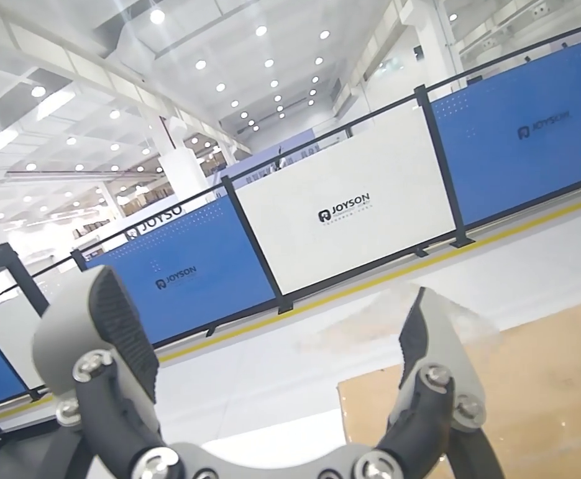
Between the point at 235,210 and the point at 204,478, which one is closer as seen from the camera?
the point at 204,478

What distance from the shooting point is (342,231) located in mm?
2443

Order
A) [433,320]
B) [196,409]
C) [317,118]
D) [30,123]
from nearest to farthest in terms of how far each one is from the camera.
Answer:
[433,320]
[196,409]
[30,123]
[317,118]

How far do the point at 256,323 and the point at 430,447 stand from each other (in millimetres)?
2542

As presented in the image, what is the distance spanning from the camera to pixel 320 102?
5.70 m

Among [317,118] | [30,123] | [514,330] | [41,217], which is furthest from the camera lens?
[317,118]

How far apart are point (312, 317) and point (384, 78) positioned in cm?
461.2

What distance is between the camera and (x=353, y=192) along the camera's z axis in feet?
7.82

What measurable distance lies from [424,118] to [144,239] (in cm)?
234.4

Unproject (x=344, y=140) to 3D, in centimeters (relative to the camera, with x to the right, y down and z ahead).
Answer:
(39.2, -72.4, 230.6)

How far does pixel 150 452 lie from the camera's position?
0.179ft

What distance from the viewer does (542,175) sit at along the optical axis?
2353 millimetres

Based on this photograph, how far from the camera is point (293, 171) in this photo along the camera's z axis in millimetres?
2331

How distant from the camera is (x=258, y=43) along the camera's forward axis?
4.93m

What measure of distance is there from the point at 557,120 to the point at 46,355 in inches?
123.45

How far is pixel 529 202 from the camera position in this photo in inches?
93.71

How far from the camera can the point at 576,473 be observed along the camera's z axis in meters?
0.13

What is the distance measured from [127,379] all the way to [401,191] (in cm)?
251.7

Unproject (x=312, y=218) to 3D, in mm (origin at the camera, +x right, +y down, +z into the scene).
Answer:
(172, -159, 2412)

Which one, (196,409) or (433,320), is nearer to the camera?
(433,320)

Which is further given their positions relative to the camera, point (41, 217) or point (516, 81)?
point (41, 217)

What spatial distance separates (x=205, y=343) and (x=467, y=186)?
247.3cm

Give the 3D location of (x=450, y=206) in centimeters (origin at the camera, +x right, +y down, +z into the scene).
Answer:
(123.1, -25.0, 241.8)
